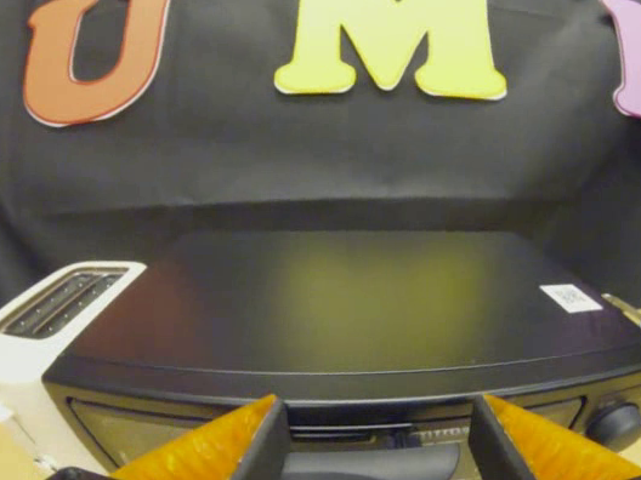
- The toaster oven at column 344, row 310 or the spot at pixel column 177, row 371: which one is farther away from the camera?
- The toaster oven at column 344, row 310
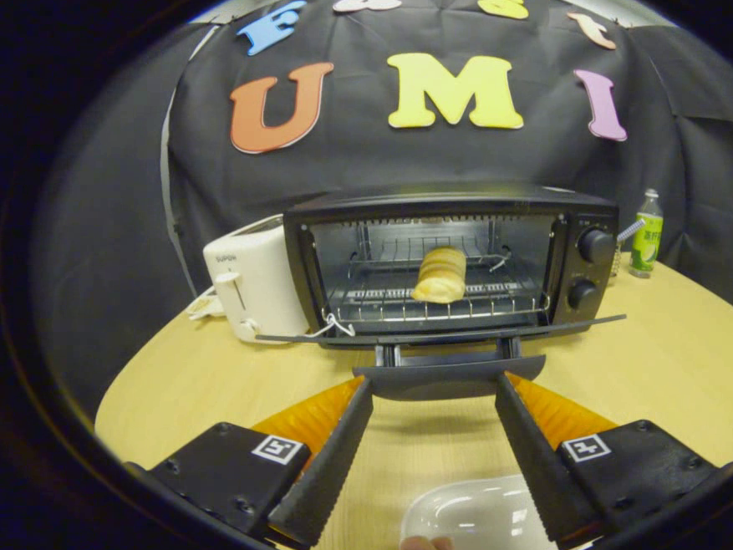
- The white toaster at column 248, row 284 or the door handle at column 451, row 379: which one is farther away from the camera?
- The white toaster
